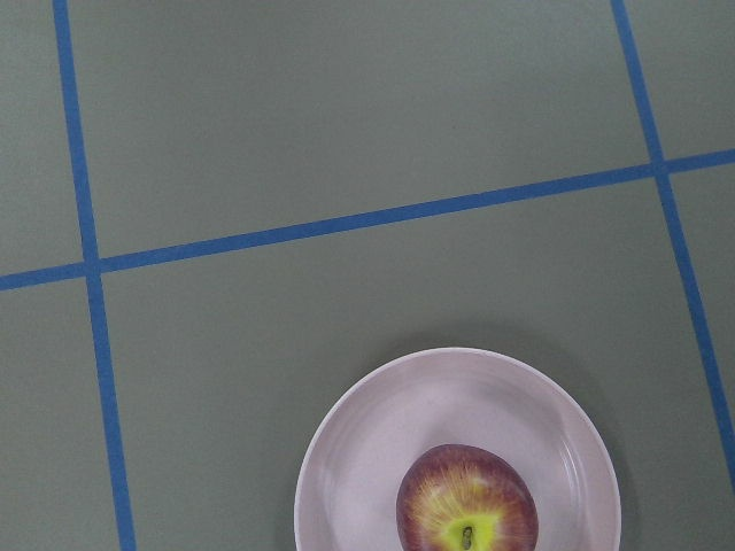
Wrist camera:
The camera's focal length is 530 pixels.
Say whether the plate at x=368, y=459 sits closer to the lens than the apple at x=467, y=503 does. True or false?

False

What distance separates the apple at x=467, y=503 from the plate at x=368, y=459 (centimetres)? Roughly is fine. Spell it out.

Nine centimetres

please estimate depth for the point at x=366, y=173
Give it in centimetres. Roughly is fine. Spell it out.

Thirty-eight centimetres

